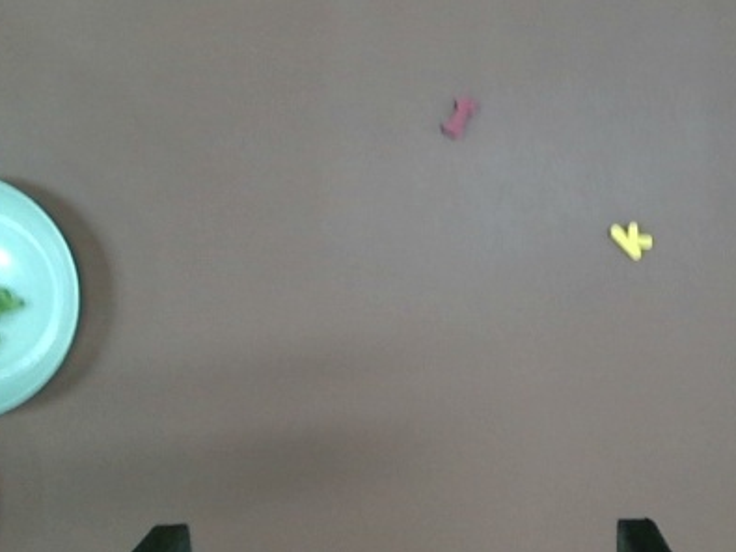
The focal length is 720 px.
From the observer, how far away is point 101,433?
0.640 meters

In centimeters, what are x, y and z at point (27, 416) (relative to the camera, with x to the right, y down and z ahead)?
(-28.5, 11.8, 64.4)

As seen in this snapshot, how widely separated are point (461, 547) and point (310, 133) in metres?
0.379

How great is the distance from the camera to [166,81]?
62.6 centimetres

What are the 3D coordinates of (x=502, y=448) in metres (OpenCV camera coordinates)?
(0.117, 0.149, 0.616)

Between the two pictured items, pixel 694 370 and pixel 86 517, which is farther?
pixel 86 517

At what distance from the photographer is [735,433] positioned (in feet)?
1.972

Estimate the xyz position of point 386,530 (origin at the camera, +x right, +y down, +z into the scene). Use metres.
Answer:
(0.017, 0.219, 0.626)

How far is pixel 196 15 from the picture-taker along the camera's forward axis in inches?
24.53

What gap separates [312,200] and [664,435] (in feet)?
1.203

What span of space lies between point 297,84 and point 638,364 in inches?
14.90

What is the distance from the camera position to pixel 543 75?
603 millimetres

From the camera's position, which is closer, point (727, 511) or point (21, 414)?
point (727, 511)

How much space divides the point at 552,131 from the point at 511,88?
5.1 centimetres

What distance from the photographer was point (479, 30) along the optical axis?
60.6cm

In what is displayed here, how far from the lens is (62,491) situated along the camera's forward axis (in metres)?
0.644

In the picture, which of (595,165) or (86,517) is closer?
(595,165)

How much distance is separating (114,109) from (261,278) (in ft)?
0.616

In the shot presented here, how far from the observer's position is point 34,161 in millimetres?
636

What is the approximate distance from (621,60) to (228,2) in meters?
0.338

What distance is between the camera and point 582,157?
0.603 meters
